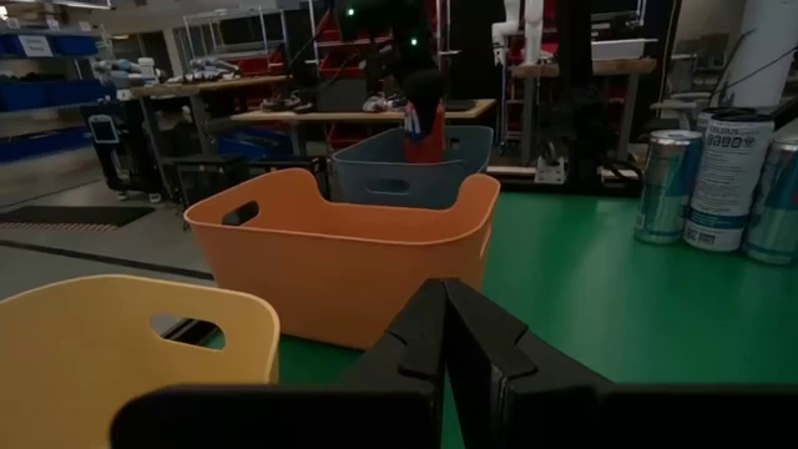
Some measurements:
- With y measured downward from the top of the image, whose center has the higher y number, the white-and-blue can at (771, 235) or the white can at (738, 135)?
Options: the white-and-blue can | the white can
- the white-and-blue can
- Seen through the front of a slide of this image, which side holds the white-and-blue can at (771, 235), left or right?
Options: right | left
- right
- Which direction, right or left, would you tug the white-and-blue can at (771, 235) to get it farther from the middle of the image?
Options: left | right
- right
